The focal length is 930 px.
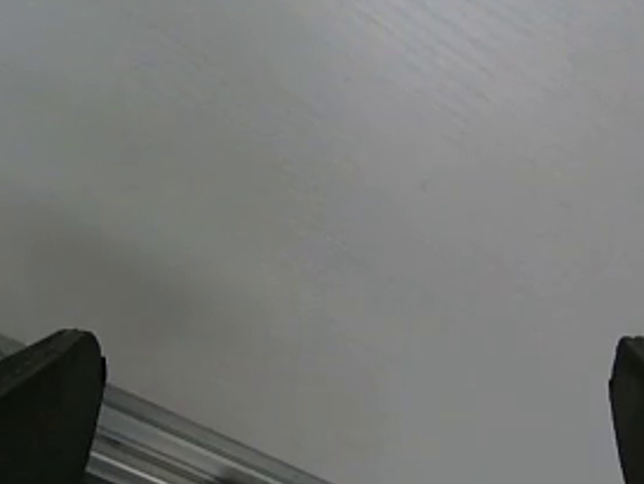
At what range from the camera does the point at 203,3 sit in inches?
13.31

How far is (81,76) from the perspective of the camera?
1.122 feet

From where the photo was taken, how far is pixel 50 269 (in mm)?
362

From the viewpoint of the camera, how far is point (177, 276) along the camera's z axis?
36.7 centimetres

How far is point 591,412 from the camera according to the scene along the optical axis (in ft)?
1.318

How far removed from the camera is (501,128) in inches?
14.20

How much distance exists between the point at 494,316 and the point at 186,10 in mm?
173

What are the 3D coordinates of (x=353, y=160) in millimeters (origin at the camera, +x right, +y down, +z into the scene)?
(13, -32, 360)

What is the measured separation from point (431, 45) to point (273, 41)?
5.9 centimetres

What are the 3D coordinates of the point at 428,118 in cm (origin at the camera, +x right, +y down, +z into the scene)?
(4.2, -4.8, 35.7)

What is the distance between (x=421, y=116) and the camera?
357mm

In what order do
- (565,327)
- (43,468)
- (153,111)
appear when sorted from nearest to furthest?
(43,468)
(153,111)
(565,327)

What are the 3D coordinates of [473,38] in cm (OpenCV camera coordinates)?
(5.8, -7.8, 35.0)

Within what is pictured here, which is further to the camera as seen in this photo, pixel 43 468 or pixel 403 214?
pixel 403 214

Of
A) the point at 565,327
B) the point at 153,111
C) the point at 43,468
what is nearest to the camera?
the point at 43,468

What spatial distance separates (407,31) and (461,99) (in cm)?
3.4

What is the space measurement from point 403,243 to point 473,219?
30 millimetres

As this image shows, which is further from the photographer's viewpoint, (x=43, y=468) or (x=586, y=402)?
(x=586, y=402)

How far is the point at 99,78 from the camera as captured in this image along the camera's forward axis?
13.49 inches

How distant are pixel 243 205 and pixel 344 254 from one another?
45 mm

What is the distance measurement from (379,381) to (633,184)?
133 millimetres

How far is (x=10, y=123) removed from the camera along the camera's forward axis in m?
0.345
